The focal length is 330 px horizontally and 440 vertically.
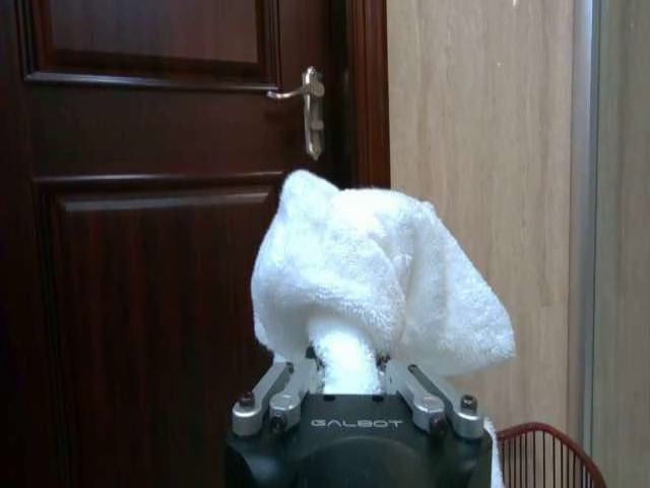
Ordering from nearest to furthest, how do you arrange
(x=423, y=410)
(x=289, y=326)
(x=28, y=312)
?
(x=423, y=410)
(x=289, y=326)
(x=28, y=312)

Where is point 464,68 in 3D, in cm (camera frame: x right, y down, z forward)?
(29.6, -29.1, 72.9)

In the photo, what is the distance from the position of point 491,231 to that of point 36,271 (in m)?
0.931

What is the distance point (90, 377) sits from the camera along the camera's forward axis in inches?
25.69

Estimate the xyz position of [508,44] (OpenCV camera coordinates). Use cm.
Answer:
(40.8, -34.4, 75.7)

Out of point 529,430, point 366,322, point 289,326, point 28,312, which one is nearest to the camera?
point 366,322

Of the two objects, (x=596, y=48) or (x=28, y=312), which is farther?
(x=596, y=48)

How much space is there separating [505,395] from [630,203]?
0.520m

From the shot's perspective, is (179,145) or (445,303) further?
(179,145)

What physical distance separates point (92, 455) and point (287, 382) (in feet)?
2.375

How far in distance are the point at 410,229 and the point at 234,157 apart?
0.564 metres

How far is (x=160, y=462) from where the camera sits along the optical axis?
70.1cm

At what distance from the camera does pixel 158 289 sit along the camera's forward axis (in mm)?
679

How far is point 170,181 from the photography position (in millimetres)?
672

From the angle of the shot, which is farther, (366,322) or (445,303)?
(445,303)

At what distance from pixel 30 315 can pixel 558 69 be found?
3.919ft

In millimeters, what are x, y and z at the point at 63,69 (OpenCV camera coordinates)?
(-490, -242, 611)

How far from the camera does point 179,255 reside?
0.686 meters

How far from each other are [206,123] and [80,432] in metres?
0.525

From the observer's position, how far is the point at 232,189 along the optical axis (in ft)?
2.319

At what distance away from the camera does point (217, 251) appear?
0.707 metres

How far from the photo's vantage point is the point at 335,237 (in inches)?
7.97

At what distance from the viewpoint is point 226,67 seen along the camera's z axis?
0.691 m
